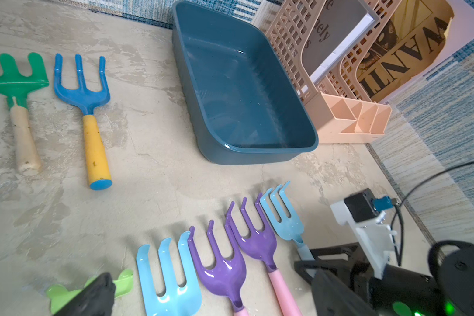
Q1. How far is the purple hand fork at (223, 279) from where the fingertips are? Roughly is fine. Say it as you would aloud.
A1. Nineteen centimetres.

